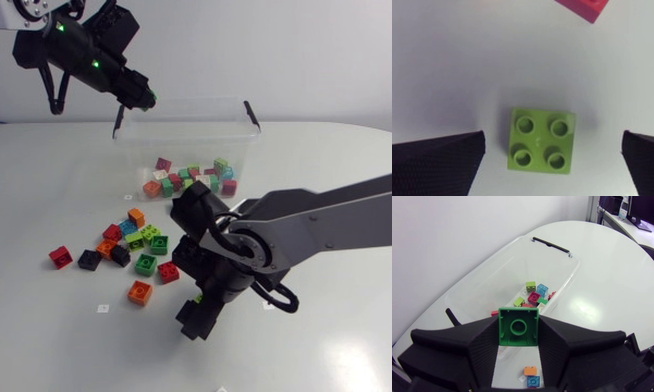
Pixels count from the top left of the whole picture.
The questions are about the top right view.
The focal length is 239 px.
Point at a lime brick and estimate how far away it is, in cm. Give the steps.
Location: (542, 139)
Endpoints: (509, 138), (573, 143)
Size in pixels = sqrt((573 - 509)^2 + (143 - 138)^2) = 64 px
True size: about 3.1 cm
Distance from the camera = focal length * true size / size in pixels = 239 * 3.1 / 64 = 11.6 cm
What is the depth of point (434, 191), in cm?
6.2
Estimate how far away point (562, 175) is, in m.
0.129
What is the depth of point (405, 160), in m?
0.049
